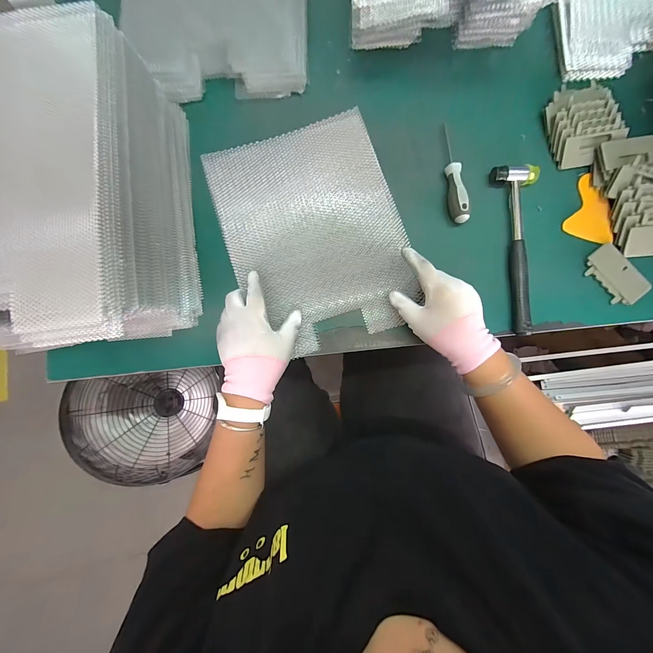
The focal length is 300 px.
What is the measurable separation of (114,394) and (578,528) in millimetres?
931

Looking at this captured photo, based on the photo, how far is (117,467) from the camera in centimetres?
77.3

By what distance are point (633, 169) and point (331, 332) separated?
47.0 centimetres

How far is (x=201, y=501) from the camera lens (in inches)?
13.90

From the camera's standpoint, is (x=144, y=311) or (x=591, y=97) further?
(x=591, y=97)

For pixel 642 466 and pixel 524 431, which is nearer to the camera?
pixel 524 431

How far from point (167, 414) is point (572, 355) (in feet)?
4.178

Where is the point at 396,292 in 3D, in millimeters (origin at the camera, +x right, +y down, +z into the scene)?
(95, -46, 403)

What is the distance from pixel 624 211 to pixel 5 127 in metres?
0.769

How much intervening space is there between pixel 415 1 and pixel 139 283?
17.55 inches

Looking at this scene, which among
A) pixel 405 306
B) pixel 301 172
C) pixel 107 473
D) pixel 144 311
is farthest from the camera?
pixel 107 473

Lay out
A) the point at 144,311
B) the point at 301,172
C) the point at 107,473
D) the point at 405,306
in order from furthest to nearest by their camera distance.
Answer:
the point at 107,473 → the point at 301,172 → the point at 405,306 → the point at 144,311

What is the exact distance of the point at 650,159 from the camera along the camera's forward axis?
1.352 feet

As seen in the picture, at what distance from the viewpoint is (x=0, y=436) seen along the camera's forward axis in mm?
1266

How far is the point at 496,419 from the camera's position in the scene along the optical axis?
370mm

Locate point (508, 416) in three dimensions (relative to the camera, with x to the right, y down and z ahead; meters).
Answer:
(0.221, 0.109, 0.360)

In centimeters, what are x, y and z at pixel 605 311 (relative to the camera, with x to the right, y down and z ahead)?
(39.7, -2.2, 42.2)

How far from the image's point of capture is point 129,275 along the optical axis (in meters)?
0.306

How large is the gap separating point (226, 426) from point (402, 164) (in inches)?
17.80

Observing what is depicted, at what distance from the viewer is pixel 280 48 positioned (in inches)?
16.97

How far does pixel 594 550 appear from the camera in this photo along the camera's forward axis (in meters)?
0.202

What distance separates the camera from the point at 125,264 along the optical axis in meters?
0.303

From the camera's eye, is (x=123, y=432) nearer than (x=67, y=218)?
No
